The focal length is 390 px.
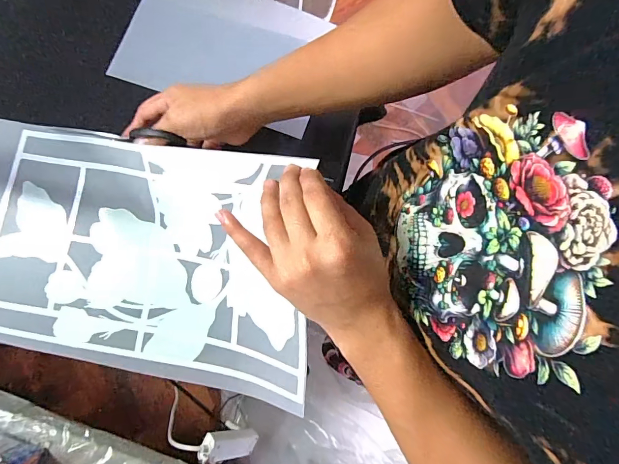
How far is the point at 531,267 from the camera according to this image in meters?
0.219

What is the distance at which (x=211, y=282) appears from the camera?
402 millimetres

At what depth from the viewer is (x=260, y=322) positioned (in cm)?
38.4

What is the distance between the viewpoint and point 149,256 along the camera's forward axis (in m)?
0.418

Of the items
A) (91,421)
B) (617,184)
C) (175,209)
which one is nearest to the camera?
(617,184)

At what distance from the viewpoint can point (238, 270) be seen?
0.387m

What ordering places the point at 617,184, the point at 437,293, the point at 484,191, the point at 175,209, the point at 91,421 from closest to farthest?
the point at 617,184 < the point at 484,191 < the point at 437,293 < the point at 175,209 < the point at 91,421

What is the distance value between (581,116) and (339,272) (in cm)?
14.9

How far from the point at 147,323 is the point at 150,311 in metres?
0.013

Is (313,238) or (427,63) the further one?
(427,63)

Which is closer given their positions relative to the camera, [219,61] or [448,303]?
[448,303]

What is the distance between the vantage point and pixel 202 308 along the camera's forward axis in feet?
1.344

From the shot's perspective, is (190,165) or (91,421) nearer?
(190,165)

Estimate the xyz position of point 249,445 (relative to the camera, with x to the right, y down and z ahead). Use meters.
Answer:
(-0.108, 0.374, 0.669)

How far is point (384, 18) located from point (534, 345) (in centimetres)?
27.4

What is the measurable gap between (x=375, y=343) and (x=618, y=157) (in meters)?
0.181

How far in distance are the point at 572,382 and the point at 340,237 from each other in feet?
0.453

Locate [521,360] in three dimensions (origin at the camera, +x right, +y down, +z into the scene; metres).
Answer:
(0.110, 0.067, 0.213)

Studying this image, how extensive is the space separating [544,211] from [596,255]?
0.121 feet

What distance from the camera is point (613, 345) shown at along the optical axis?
17.1 cm

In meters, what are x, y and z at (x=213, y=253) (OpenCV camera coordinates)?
(-0.101, 0.022, 0.394)

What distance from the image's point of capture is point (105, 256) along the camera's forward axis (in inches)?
16.49

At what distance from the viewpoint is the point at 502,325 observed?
0.230 meters
